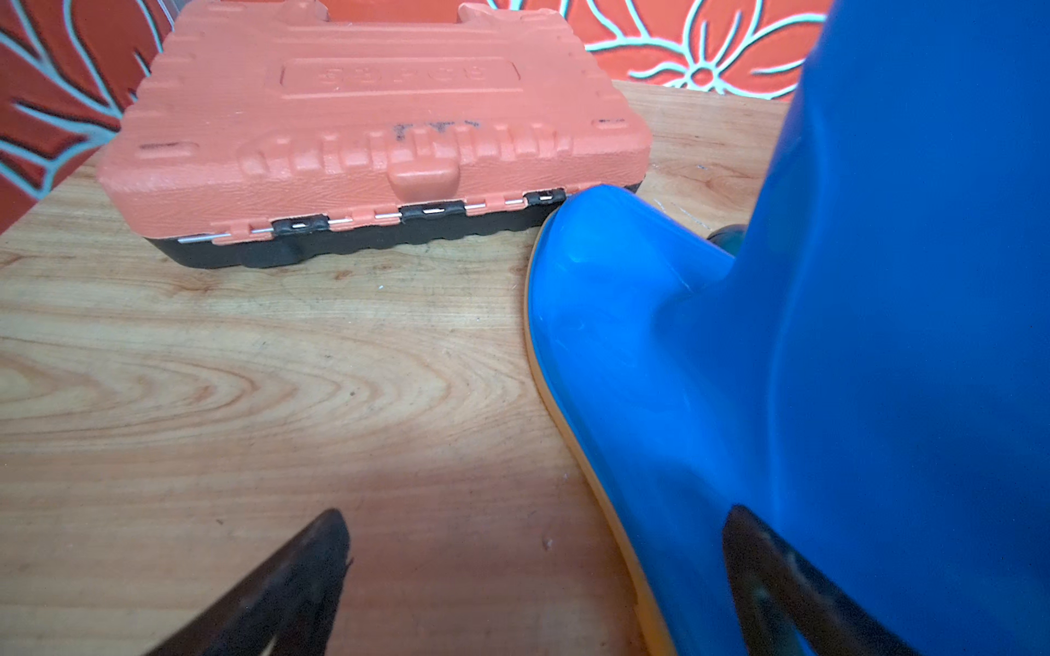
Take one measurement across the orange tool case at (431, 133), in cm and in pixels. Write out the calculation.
Actual size: about 25.0 cm
Opposite edges: (119, 133), (649, 133)
Size in pixels = 649 - 119 = 530 px
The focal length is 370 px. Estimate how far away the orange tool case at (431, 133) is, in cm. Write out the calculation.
Depth = focal length * actual size / size in pixels = 370 * 25.0 / 530 = 17.5 cm
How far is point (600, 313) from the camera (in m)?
0.182
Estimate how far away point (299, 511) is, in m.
0.136
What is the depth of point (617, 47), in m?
0.379
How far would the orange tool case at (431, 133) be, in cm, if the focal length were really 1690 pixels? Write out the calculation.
Depth = focal length * actual size / size in pixels = 1690 * 25.0 / 530 = 79.7 cm
